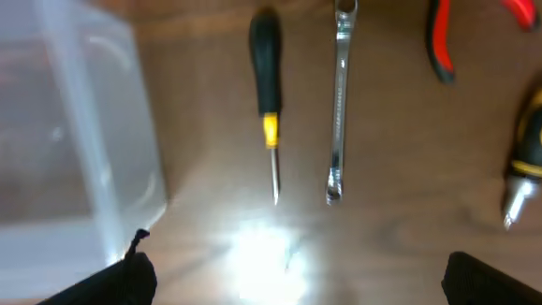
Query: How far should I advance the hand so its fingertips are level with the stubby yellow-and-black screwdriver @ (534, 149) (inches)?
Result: 6 in
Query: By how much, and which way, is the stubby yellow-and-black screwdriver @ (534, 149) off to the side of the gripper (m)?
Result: Right by 0.18 m
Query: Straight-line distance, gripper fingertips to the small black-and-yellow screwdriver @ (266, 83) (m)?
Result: 0.18 m
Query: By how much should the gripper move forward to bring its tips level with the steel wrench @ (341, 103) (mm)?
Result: 179 mm
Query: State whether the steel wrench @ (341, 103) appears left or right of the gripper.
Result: Right
